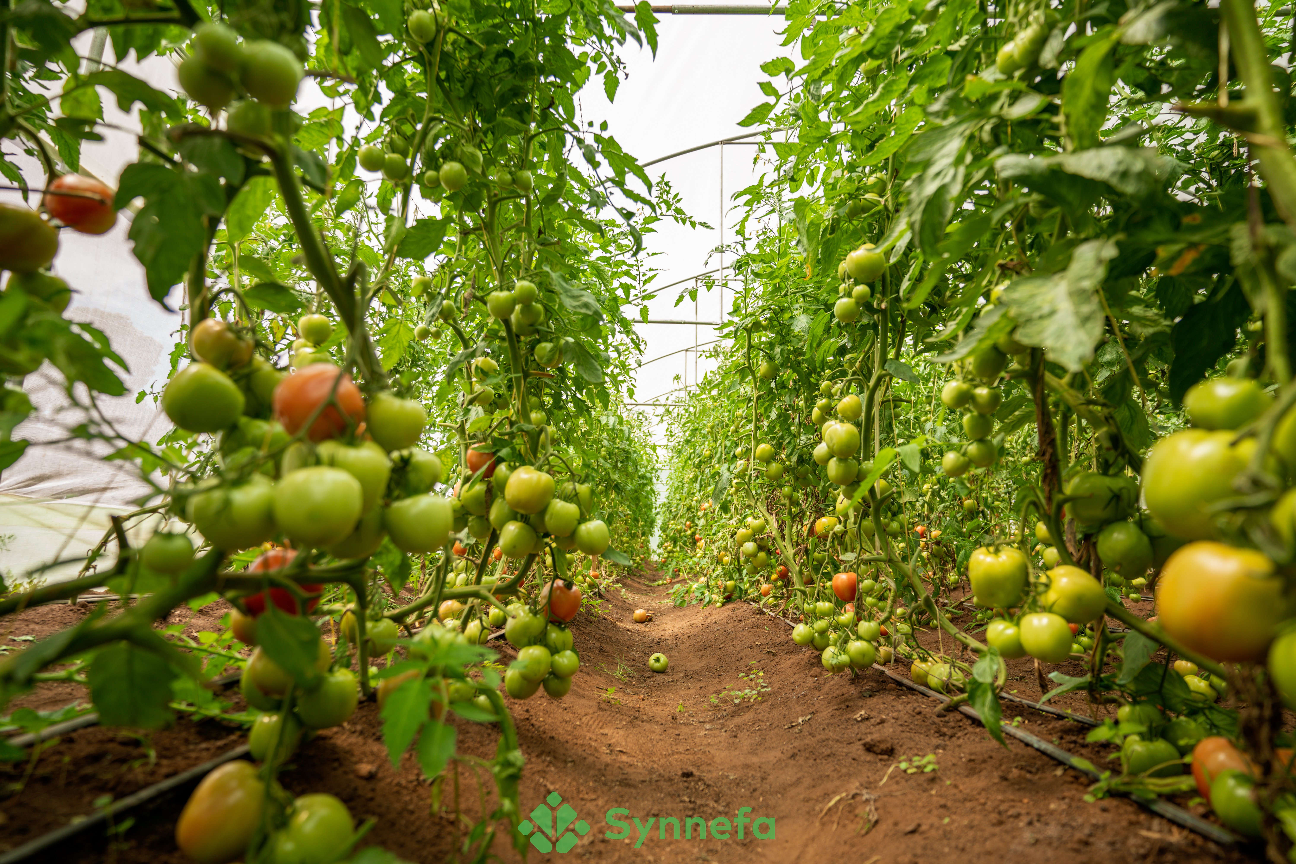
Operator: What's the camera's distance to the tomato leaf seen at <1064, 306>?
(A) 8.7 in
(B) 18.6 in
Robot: (B) 18.6 in
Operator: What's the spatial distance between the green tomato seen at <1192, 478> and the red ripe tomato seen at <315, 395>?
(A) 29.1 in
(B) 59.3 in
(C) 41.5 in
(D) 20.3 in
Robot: (D) 20.3 in
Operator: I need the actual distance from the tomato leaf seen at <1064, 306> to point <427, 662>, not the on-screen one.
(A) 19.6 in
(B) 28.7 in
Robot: (A) 19.6 in
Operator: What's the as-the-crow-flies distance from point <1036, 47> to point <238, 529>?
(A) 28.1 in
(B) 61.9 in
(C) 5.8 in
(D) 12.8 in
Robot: (A) 28.1 in
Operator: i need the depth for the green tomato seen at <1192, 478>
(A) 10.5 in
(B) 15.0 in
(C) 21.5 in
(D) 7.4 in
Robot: (B) 15.0 in
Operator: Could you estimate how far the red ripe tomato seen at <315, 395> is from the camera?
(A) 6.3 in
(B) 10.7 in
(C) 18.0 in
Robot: (C) 18.0 in
